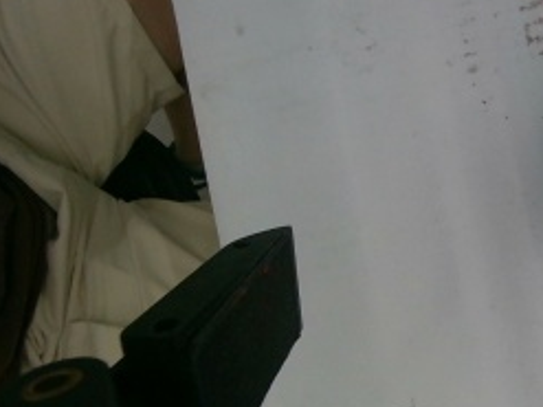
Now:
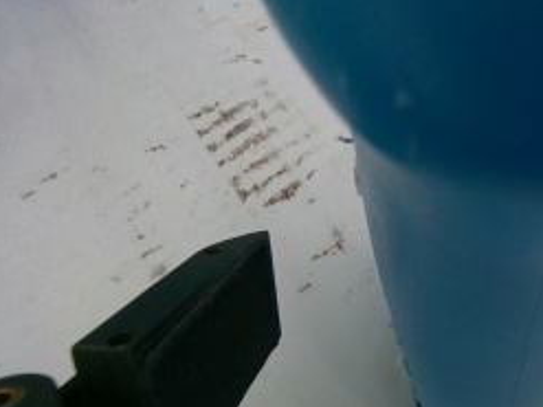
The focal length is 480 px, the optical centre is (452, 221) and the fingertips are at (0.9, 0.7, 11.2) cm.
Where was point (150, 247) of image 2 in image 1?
[470, 51]
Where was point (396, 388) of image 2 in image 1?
out of view
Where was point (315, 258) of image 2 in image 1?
out of view
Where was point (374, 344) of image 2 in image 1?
out of view
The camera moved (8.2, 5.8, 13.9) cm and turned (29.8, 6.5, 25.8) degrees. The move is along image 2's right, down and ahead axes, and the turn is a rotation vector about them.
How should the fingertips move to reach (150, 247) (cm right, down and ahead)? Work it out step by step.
In image 1: (470, 51)
Lens distortion: small
Without the rotation = (470, 51) rotated by (-29.8, -6.5, -25.8) degrees = (398, 321)
Shift in x = 398 - 150 = 248 px
Pixels from centre = 398 - 452 = -54 px
Depth = (focal length × move right - pixels from centre × move ahead) / shift = (480 × 8.2 - (-54) × 13.9) / 248 = (3936 - (-750.6)) / 248 = 4686.6 / 248 = 18.9 cm
Right of the camera = (x - centre x) × depth / focal length = (150 - 452) × 18.9 / 480 = -11.9 cm
Down from the camera = (y - centre y) × depth / focal length = (247 - 221) × 18.9 / 480 = 1.0 cm
From the fingertips = (right, down, depth) - fingertips = (-11.9, 1.0, 18.9) - (0.9, 0.7, 11.2) = (-12.8, 0.3, 7.7) cm
If I closed now, would that point be between the fingertips? no
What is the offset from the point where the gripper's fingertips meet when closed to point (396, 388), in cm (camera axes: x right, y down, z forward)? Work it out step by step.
In image 1: out of view, so can't triangulate
Estimated depth ≈ 15.8 cm
Right of the camera = (x - centre x) × depth / focal length = (396 - 452) × 15.8 / 480 = -1.8 cm
Down from the camera = (y - centre y) × depth / focal length = (388 - 221) × 15.8 / 480 = 5.5 cm
From the fingertips = (right, down, depth) - fingertips = (-1.8, 5.5, 15.8) - (0.9, 0.7, 11.2) = (-2.7, 4.8, 4.6) cm
If I closed now, would that point be between the fingertips? no
